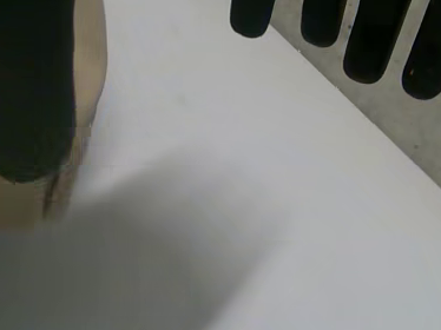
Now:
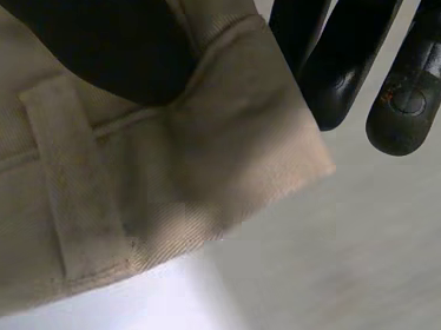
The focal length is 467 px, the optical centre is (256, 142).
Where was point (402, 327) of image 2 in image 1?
out of view
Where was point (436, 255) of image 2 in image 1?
out of view
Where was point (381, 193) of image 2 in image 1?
out of view
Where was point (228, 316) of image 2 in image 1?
[389, 141]
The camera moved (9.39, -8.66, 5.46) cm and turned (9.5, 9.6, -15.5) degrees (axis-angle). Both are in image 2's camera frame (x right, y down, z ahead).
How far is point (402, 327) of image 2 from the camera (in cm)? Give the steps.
In image 1: out of view, so can't triangulate
Estimated depth ~ 57.3 cm
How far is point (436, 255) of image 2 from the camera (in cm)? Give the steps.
In image 1: out of view, so can't triangulate
Estimated depth ~ 55.9 cm
